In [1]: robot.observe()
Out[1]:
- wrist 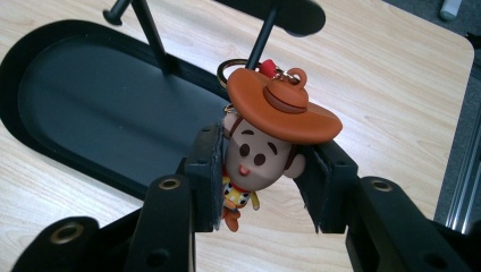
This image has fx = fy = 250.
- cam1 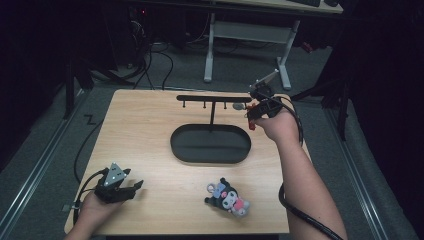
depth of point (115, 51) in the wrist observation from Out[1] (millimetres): 300
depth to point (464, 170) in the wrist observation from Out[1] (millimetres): 1035
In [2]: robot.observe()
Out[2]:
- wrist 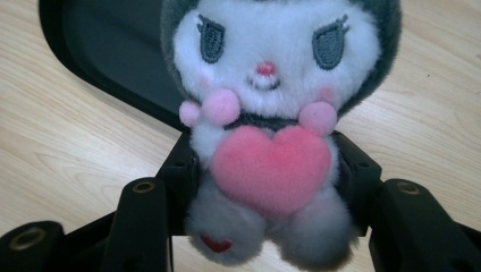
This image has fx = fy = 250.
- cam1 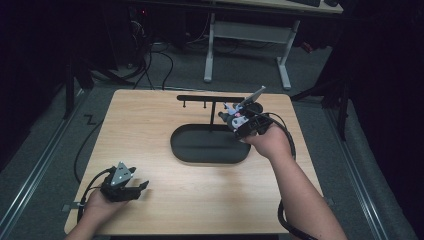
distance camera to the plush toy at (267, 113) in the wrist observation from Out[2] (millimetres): 79
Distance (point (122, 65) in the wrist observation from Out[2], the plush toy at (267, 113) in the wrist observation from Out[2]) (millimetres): 222
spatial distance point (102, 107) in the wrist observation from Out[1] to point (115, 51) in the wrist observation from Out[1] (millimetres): 71
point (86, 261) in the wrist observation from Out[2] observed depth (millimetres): 60
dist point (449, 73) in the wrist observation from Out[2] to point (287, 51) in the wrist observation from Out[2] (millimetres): 262
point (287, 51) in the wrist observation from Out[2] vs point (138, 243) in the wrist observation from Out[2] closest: point (138, 243) in the wrist observation from Out[2]
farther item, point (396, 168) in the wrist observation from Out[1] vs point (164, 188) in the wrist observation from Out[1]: point (396, 168) in the wrist observation from Out[1]
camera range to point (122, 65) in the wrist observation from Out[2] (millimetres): 249
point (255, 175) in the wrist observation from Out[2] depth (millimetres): 68
